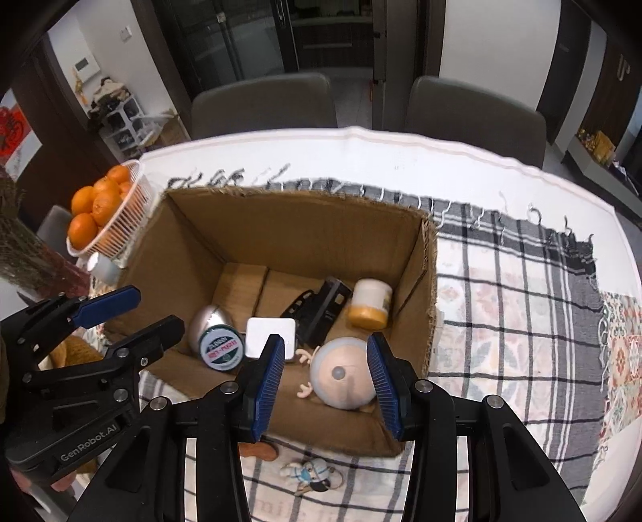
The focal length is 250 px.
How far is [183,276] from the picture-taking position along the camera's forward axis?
23.8 centimetres

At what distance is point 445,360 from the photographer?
0.244 meters

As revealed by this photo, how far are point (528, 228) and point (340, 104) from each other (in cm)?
211.4

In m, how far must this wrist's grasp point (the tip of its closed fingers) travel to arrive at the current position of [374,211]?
0.092

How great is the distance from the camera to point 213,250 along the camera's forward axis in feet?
0.923

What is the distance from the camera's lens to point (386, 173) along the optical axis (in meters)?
0.375

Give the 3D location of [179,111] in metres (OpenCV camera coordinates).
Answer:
(-0.960, -1.098, 1.156)

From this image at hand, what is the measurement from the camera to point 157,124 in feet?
3.596

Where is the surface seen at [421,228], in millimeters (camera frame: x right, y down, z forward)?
(65, -32, 157)

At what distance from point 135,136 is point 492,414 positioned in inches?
77.84

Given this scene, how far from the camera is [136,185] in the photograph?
0.351 metres

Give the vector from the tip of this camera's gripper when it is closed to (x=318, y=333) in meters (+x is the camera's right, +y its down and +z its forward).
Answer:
(-0.007, 0.022, 0.118)

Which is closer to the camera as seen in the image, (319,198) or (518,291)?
(319,198)

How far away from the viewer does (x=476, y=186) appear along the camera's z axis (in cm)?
35.0

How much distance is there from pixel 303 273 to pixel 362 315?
9.2 cm

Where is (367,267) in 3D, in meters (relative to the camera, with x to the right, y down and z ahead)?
(0.041, -0.009, 0.235)

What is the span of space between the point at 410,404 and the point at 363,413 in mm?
169

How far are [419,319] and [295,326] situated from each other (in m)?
0.145

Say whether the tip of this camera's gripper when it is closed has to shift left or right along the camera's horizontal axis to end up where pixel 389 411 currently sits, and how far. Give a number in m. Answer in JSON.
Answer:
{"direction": "right", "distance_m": 0.021}

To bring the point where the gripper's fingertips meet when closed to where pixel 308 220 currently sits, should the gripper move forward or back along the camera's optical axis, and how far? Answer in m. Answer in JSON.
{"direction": "forward", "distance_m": 0.061}

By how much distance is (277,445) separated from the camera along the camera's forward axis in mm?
223

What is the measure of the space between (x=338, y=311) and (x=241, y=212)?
0.138m

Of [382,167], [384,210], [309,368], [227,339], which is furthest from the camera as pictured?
[382,167]

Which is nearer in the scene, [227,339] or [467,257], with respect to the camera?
[227,339]

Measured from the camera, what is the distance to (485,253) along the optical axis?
0.969 ft

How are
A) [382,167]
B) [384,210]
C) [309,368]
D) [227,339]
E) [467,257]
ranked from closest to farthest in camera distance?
[384,210] → [227,339] → [309,368] → [467,257] → [382,167]

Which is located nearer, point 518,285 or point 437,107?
point 518,285
